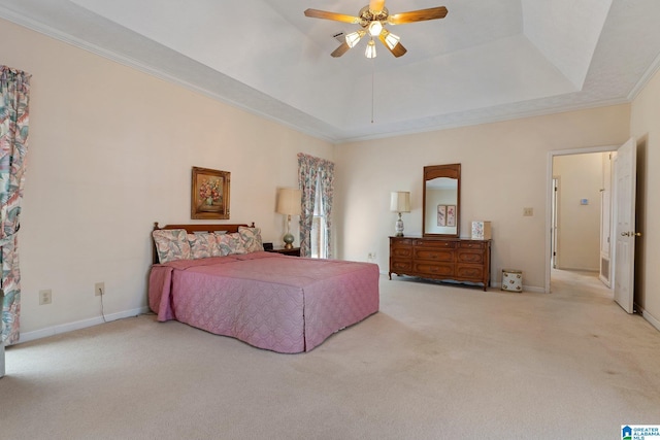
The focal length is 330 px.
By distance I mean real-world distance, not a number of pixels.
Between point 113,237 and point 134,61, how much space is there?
1.88m

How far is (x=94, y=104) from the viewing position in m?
3.26

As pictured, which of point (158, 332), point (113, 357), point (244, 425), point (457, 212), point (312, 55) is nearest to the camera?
point (244, 425)

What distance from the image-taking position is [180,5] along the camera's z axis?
10.2ft

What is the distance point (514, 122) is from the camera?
5.17m

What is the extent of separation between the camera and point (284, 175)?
5.69 meters

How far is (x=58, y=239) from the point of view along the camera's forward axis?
3.02 meters

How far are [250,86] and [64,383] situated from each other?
346 centimetres

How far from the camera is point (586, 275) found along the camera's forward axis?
6.54 meters

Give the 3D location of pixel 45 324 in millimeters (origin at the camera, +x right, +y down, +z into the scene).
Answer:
(-2545, 933, 2945)

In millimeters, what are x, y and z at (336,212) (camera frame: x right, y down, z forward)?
(142, -153, 6977)

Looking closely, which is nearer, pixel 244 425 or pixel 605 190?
pixel 244 425

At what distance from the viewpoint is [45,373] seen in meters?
2.24

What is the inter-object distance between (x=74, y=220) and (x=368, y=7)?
11.1 feet

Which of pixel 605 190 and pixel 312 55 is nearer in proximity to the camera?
pixel 312 55

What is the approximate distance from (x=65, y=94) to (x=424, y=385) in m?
3.92

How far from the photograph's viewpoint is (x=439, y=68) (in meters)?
4.81

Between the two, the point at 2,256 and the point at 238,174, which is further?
the point at 238,174

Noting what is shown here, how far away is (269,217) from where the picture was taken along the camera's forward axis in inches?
215

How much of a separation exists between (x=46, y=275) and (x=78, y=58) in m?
2.06

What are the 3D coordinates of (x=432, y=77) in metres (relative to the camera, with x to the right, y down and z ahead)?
(1.54, -2.14, 4.94)

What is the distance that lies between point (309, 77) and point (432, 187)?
2.79m

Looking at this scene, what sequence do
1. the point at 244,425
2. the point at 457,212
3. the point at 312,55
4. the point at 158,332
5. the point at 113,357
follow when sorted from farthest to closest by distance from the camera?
the point at 457,212
the point at 312,55
the point at 158,332
the point at 113,357
the point at 244,425
